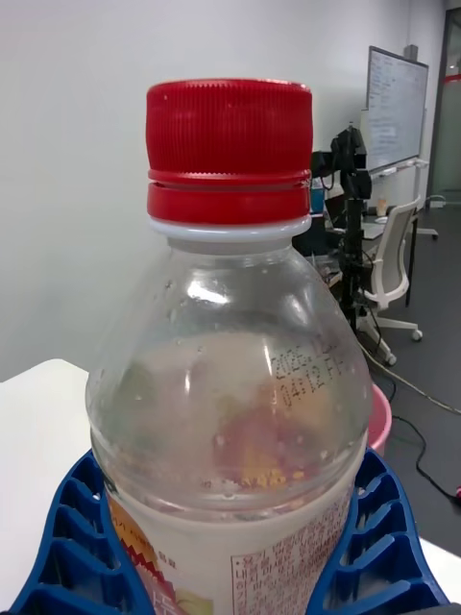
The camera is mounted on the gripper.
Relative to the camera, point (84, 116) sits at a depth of 4.9 ft.
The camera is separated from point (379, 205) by 8.8 ft.
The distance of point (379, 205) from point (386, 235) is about 2.6 ft.
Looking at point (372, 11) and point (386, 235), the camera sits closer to point (386, 235).
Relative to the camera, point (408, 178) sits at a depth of 14.0 ft.
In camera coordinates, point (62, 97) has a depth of 4.6 ft.
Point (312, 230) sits 6.3 ft from the camera.
